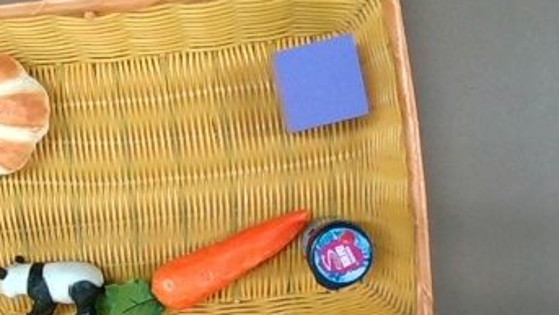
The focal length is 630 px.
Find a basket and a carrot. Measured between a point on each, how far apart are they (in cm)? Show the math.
Basket: at (165, 154), depth ≈ 53.8 cm
Carrot: at (183, 281), depth ≈ 51.2 cm
Offset across the image ≈ 10.7 cm
Depth offset = 53.8 - 51.2 = 2.6 cm
Distance = sqrt(offset across the image^2 + depth offset^2) = sqrt(10.7^2 + 2.6^2) = 11.0 cm
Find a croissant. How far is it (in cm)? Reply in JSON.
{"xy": [10, 100], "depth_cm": 48.6}
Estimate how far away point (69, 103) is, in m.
0.533
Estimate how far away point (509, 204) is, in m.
0.543
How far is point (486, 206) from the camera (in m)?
0.544
